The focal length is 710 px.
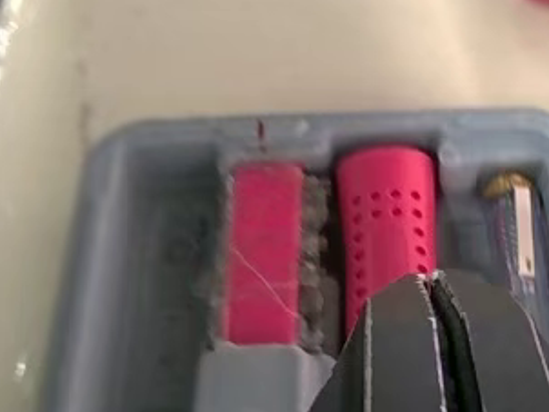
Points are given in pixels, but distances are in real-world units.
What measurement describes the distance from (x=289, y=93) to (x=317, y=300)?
0.069 m

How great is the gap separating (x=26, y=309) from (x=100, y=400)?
0.039 metres

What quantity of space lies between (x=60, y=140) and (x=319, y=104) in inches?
2.78

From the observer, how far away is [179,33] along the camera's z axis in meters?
0.216

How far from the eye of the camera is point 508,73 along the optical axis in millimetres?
189

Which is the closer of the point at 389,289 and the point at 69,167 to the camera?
the point at 389,289

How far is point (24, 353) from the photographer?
17.2 cm

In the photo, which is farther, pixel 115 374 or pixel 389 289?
pixel 115 374

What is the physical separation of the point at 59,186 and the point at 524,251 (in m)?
0.120

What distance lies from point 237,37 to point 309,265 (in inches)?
3.35

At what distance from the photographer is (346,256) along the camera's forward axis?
0.156 m

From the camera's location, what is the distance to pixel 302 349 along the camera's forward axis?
145 mm

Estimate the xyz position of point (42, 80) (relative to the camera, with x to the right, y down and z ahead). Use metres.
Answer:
(-0.065, -0.035, 0.215)

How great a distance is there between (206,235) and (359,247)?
0.038 m

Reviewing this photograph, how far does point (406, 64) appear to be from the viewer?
0.646 feet

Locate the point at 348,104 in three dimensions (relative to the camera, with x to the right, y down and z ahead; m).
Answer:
(0.020, -0.027, 0.193)

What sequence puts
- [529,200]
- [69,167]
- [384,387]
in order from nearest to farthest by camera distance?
[384,387] < [529,200] < [69,167]

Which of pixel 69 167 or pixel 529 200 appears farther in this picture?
pixel 69 167

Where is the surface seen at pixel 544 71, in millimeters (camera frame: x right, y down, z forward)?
(73, -36, 187)

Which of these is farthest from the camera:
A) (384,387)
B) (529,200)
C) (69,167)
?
(69,167)

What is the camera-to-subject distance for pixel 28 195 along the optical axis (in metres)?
0.195

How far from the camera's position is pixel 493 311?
0.073m

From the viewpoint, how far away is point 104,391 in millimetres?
151
